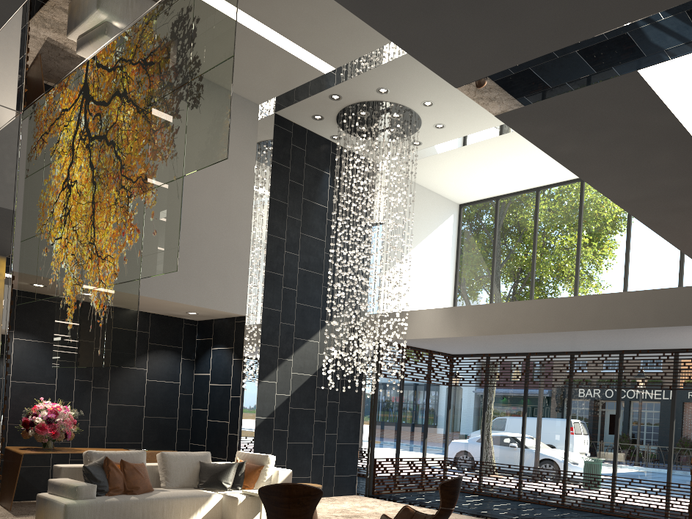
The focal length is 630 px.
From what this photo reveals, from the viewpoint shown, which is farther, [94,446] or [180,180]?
[94,446]

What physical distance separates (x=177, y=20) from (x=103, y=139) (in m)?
1.06

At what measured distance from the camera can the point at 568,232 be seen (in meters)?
11.9

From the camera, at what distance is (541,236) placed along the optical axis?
1228cm

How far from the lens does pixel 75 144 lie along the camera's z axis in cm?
526

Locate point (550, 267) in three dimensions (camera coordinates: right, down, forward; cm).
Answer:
(378, 16, 1199)

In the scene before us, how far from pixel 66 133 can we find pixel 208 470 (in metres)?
3.99

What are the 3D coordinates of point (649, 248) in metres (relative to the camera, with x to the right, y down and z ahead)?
(5.04, -0.16, 10.80)

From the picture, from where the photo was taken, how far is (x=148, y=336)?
381 inches

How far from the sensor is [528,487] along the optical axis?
11083mm

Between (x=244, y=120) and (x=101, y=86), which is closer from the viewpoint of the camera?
(x=101, y=86)

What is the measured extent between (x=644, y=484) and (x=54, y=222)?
934 centimetres

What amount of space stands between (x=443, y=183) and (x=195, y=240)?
5494 mm

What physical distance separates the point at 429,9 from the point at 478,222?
11.3m

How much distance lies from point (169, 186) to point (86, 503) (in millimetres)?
3607

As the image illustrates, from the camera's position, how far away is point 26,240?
5754 mm

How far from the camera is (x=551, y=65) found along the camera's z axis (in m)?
2.62

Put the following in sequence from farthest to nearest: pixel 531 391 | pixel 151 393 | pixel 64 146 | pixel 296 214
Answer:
pixel 531 391, pixel 296 214, pixel 151 393, pixel 64 146

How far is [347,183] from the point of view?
1069 cm

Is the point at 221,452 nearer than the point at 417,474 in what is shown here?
Yes

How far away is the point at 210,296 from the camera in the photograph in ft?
29.7

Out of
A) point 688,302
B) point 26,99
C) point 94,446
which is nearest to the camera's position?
point 26,99

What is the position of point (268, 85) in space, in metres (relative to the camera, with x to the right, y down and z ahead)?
(-1.07, -2.34, 9.64)
